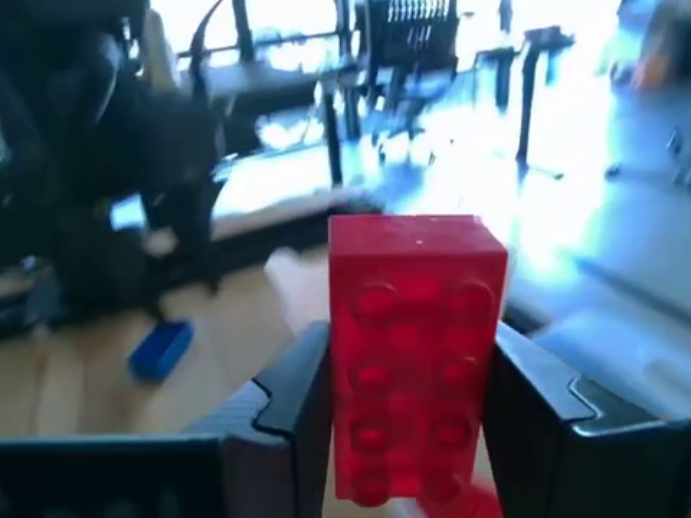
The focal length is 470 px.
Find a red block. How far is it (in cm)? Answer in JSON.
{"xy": [418, 346], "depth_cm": 8.5}
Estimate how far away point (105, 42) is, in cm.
24.1
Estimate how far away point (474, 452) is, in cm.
9.5
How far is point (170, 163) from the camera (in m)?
0.279
